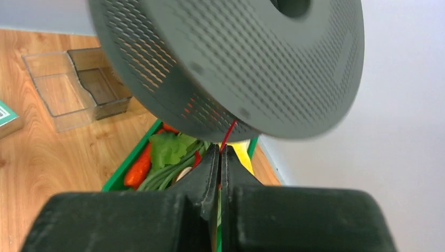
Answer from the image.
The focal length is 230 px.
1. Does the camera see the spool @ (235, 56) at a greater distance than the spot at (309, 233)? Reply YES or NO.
YES
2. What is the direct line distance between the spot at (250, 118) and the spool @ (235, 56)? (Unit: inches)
Going straight from the spot at (250, 118) to the spool @ (235, 56) covers 1.2 in.
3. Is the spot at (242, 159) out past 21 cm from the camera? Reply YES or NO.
YES
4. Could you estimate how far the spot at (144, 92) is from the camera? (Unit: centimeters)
The spot at (144, 92) has a depth from the camera of 14.3 cm.
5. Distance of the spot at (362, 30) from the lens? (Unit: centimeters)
In this image, the depth of the spot at (362, 30) is roughly 18.8 cm.
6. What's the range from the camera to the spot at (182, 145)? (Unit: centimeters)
The spot at (182, 145) has a depth from the camera of 49.1 cm.
